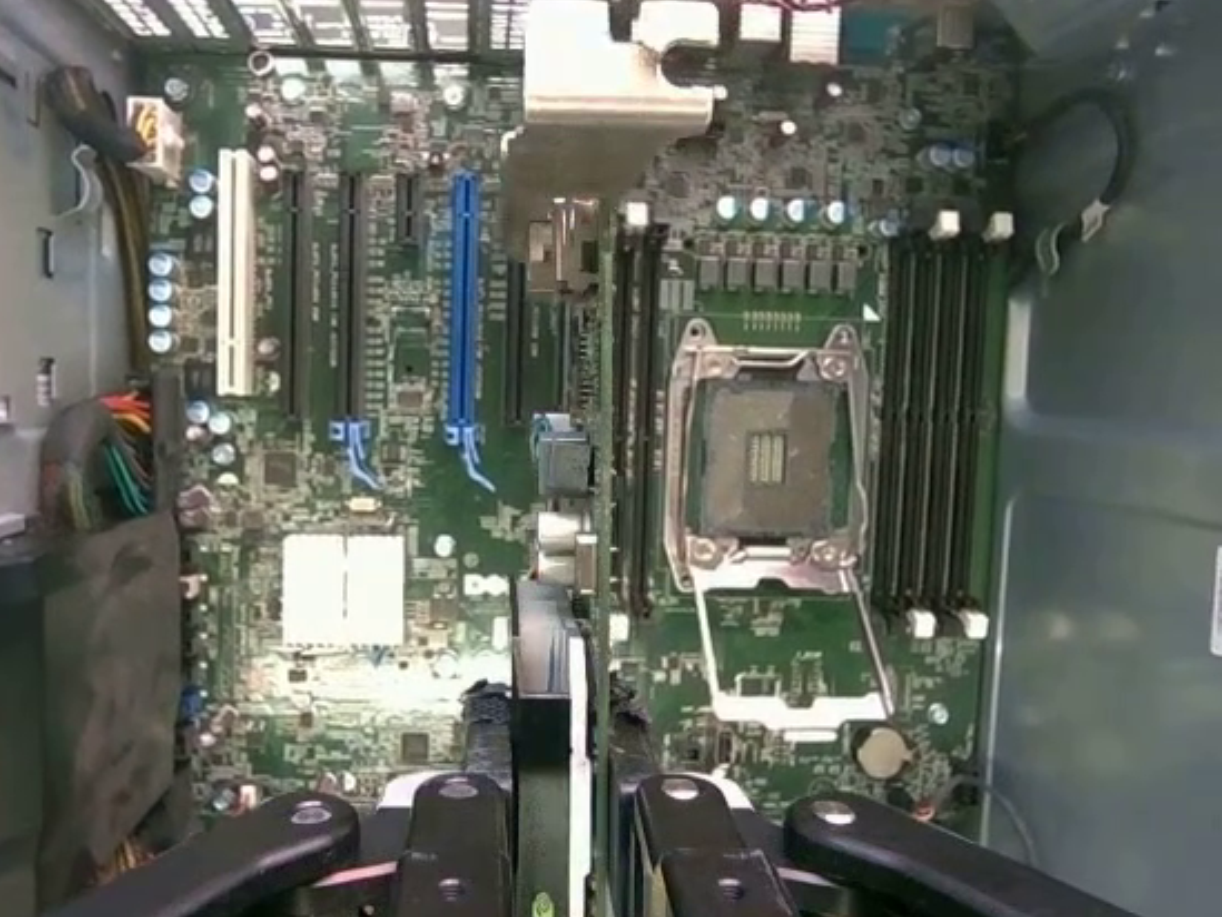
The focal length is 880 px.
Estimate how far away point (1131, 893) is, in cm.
26.0
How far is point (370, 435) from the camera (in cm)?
32.5
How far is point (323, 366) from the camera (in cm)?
32.3
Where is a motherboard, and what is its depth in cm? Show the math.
Location: (359, 495)
Opposite edges: (185, 448), (995, 413)
Size in pixels = sqrt((995 - 185)^2 + (448 - 413)^2) = 811 px
True size ≈ 30.5 cm
Depth = focal length * true size / size in pixels = 880 * 30.5 / 811 = 33.1 cm
